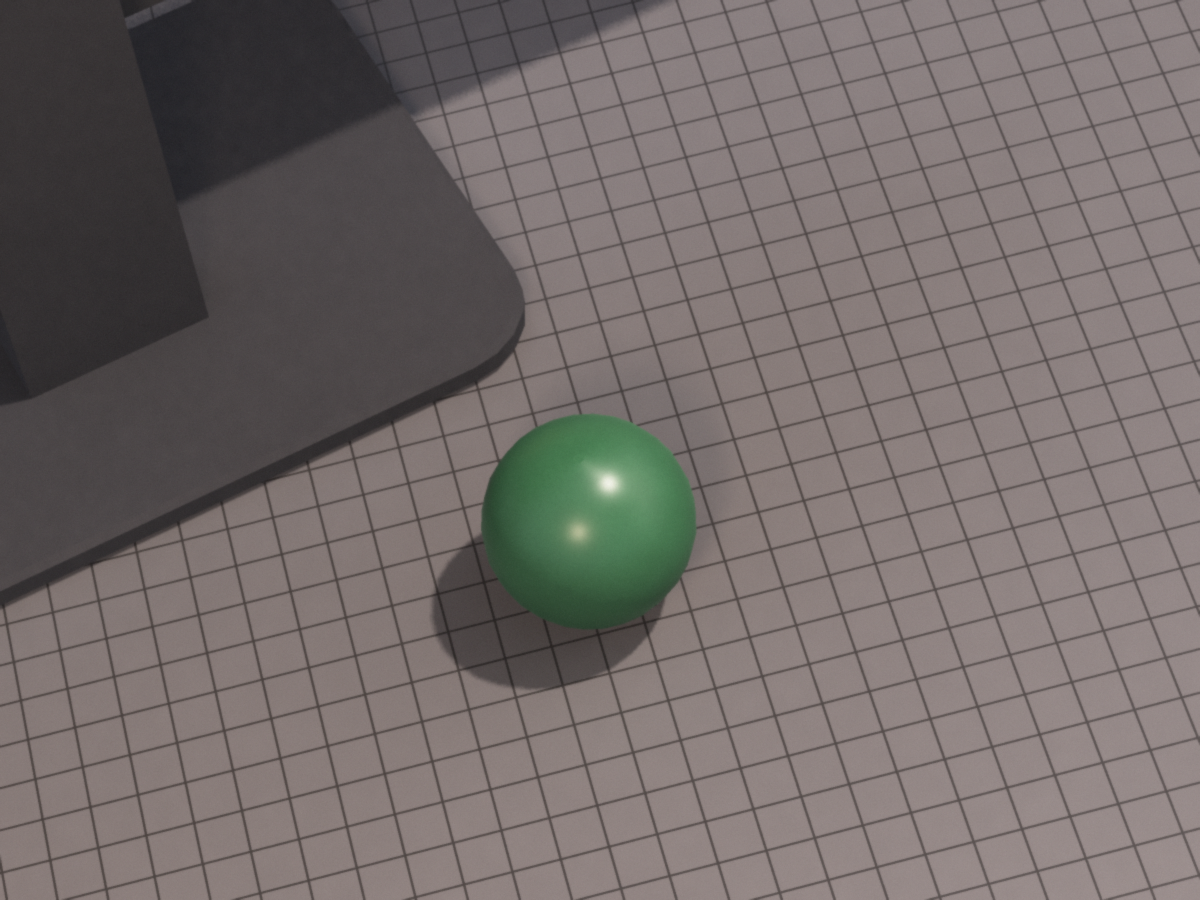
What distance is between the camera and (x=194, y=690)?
1035 millimetres

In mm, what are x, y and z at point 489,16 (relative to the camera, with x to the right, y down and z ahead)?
(-33, -131, 1169)

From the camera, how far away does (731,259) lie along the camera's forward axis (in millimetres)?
1105

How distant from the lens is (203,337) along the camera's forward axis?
3.587 feet

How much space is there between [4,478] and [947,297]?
268 millimetres

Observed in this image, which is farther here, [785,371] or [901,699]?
[785,371]

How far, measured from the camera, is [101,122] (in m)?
1.02

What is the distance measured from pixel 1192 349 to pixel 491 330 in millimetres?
195

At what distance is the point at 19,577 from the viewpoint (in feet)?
3.45

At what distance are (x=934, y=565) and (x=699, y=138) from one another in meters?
0.17

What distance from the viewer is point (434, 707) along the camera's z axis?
1.02 m

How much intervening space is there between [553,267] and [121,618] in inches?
6.41

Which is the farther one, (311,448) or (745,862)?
(311,448)

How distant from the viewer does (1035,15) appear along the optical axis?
45.22 inches

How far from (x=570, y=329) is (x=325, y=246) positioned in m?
0.07

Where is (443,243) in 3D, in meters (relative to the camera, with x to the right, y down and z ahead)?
(-0.045, -0.059, 1.105)

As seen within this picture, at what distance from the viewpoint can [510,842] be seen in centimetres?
99.9

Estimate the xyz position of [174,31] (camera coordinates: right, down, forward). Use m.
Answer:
(-0.128, -0.126, 1.163)

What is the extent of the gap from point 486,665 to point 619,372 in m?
0.10

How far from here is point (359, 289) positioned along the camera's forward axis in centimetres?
109.8
